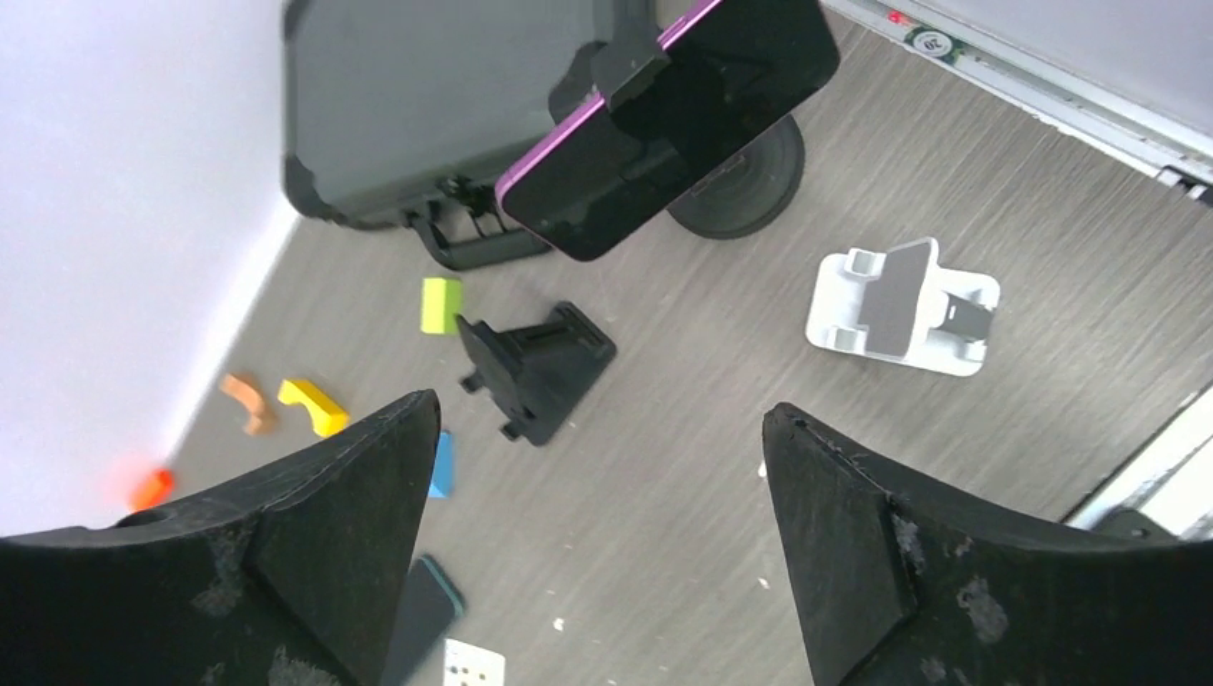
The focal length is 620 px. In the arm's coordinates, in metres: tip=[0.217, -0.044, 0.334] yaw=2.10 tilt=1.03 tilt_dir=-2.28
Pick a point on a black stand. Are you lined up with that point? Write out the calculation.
Black stand: at (519, 372)
Going straight down, the gripper lands at: (826, 394)
Error right in the image: about -0.176 m
Error up in the image: about 0.015 m
Image right, in the arm's axes = (cos(yaw), sin(yaw)) = (cos(2.10), sin(2.10)) = (-0.505, 0.863)
Image up, in the arm's axes = (-sin(yaw), cos(yaw)) = (-0.863, -0.505)
Move = error right * image right + error up * image up = -0.176 * (-0.505, 0.863) + 0.015 * (-0.863, -0.505) = (0.076, -0.159) m
Target = tip + move = (0.217, -0.044) + (0.076, -0.159) = (0.293, -0.203) m
Length of the move = sqrt(0.076^2 + (-0.159)^2) = 0.176 m
Lined up (within 0.02 m)? 0.176 >= 0.02, so no
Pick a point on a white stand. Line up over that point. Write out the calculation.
White stand: at (886, 329)
Going straight down, the gripper lands at: (826, 394)
Error right in the image: about 0.046 m
Error up in the image: about 0.038 m
Image right, in the arm's axes = (cos(yaw), sin(yaw)) = (cos(2.10), sin(2.10)) = (-0.505, 0.863)
Image up, in the arm's axes = (-sin(yaw), cos(yaw)) = (-0.863, -0.505)
Move = error right * image right + error up * image up = 0.046 * (-0.505, 0.863) + 0.038 * (-0.863, -0.505) = (-0.056, 0.021) m
Target = tip + move = (0.217, -0.044) + (-0.056, 0.021) = (0.161, -0.023) m
Length of the move = sqrt((-0.056)^2 + 0.021^2) = 0.060 m
Lined up already (within 0.02 m)? 0.060 >= 0.02, so no
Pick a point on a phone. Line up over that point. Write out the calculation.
Phone: at (621, 160)
Going straight down, the gripper lands at: (826, 394)
Error right in the image: about -0.041 m
Error up in the image: about 0.100 m
Image right, in the arm's axes = (cos(yaw), sin(yaw)) = (cos(2.10), sin(2.10)) = (-0.505, 0.863)
Image up, in the arm's axes = (-sin(yaw), cos(yaw)) = (-0.863, -0.505)
Move = error right * image right + error up * image up = -0.041 * (-0.505, 0.863) + 0.100 * (-0.863, -0.505) = (-0.066, -0.086) m
Target = tip + move = (0.217, -0.044) + (-0.066, -0.086) = (0.151, -0.130) m
Length of the move = sqrt((-0.066)^2 + (-0.086)^2) = 0.108 m
Lined up already (within 0.02 m)? 0.108 >= 0.02, so no
